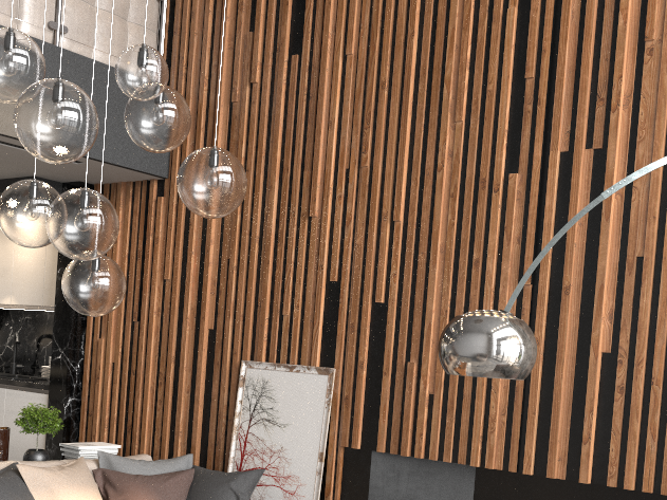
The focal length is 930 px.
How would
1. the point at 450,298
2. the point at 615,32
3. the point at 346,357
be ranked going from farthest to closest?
1. the point at 346,357
2. the point at 450,298
3. the point at 615,32

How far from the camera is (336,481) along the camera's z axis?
5.25 meters

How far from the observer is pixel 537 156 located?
4.78 meters

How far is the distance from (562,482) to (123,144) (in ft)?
11.3

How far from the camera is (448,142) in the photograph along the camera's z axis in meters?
5.12

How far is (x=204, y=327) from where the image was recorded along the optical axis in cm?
599

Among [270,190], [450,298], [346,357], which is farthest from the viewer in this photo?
[270,190]

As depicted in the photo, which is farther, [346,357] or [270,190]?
[270,190]

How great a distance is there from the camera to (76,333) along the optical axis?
6.70m

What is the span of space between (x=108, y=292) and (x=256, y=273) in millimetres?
2455

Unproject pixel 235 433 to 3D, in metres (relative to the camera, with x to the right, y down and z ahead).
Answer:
(-0.61, 1.14, 5.66)

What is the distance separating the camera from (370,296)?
528cm

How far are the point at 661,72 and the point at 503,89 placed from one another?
0.79 metres

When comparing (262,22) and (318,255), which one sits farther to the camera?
(262,22)

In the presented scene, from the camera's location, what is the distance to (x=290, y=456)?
5378mm

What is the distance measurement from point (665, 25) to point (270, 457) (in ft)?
10.2

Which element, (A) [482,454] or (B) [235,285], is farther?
(B) [235,285]

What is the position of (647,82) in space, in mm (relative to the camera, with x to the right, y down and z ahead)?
(1459, -762, 4518)

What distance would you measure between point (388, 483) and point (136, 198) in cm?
278

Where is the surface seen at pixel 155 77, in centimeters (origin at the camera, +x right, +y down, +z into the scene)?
(-55, -52, 292)

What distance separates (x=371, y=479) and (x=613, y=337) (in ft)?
5.21

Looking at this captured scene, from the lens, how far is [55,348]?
6.73m

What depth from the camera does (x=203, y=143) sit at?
6.26 metres
